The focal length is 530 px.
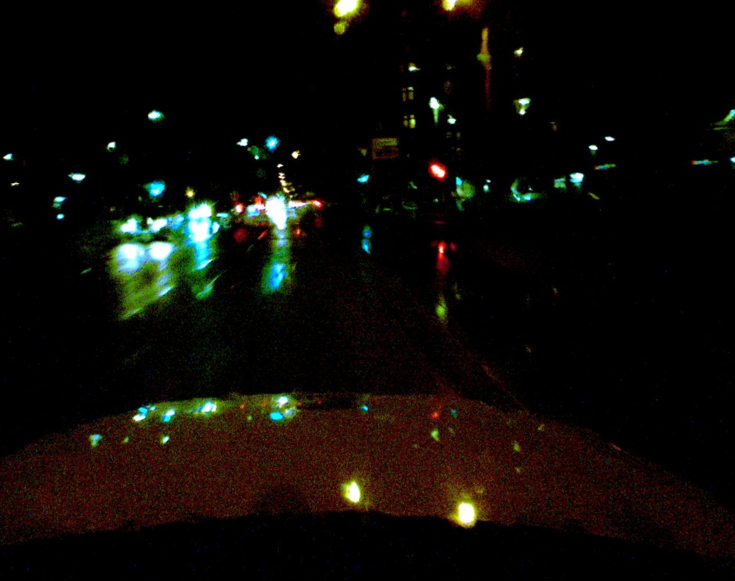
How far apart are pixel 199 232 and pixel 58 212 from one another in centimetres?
1750

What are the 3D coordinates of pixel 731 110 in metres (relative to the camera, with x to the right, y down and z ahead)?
(38.41, -18.94, 58.29)

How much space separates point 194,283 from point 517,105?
59367 mm

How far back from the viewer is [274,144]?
3646 cm

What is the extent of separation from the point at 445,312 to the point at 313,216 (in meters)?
32.5

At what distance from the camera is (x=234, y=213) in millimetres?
26676

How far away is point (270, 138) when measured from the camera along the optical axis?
36229 mm

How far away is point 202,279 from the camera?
9.57 m

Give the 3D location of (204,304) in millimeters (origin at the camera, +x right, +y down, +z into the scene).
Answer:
(-2311, 205, 7387)

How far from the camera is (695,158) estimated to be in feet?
197

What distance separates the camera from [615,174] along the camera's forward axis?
232ft

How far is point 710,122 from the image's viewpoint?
5513cm

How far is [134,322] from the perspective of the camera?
252 inches

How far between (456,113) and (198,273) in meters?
57.7

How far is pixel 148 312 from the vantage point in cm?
684

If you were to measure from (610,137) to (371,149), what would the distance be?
145 feet

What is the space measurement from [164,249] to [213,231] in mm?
4469

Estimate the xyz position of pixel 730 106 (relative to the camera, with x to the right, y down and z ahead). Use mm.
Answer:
(38511, -19496, 58431)
